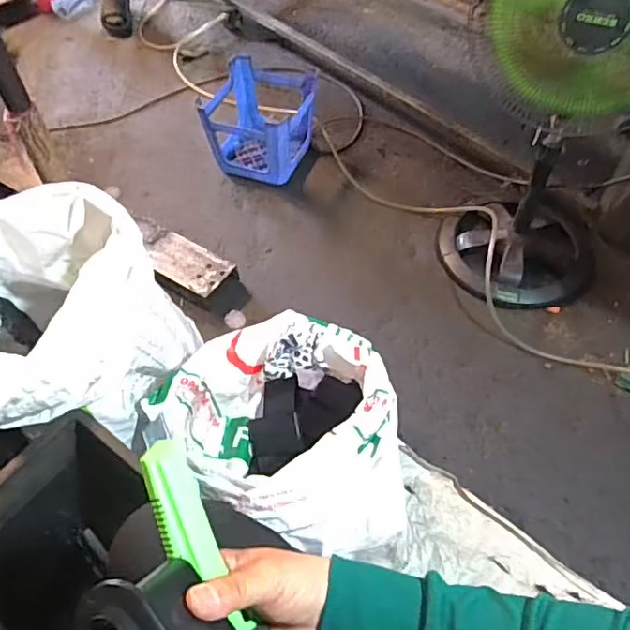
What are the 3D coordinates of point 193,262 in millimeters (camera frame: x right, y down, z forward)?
(-325, -142, 1514)

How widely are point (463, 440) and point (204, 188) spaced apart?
105.5 centimetres

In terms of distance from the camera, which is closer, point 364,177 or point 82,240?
point 82,240

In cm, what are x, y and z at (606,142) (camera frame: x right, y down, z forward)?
(89.2, -53.0, 178.9)

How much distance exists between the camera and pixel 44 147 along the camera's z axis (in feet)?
4.874

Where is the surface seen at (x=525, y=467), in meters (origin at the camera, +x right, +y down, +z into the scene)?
(0.452, 0.328, 1.265)

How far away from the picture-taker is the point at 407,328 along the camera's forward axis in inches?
58.08

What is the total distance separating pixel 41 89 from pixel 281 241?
1.213m

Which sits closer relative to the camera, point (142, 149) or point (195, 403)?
point (195, 403)

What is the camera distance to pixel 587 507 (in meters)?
1.226

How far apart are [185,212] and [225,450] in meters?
0.839

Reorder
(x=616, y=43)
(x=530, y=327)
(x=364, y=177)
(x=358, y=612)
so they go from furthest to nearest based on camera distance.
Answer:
(x=364, y=177) > (x=530, y=327) > (x=616, y=43) > (x=358, y=612)

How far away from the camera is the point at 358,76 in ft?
6.263

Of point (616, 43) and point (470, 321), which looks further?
point (470, 321)

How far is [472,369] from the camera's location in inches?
54.30

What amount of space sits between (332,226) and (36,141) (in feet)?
2.721

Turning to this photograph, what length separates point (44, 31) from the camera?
2.318 meters

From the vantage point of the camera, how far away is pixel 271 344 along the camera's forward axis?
1.015 meters

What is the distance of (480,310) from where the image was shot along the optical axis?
146.8cm

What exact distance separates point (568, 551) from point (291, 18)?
7.121 feet

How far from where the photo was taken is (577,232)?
1.530m

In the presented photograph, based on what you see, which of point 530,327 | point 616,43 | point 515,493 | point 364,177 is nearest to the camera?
point 616,43

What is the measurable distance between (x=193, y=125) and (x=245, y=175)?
32.3 centimetres
